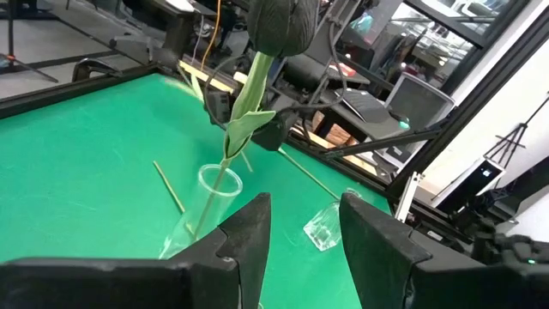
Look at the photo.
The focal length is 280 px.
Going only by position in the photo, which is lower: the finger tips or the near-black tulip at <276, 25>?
The finger tips
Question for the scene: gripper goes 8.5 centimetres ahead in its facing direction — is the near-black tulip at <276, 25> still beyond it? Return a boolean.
False
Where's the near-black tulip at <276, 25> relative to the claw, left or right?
left
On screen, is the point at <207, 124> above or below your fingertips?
Above
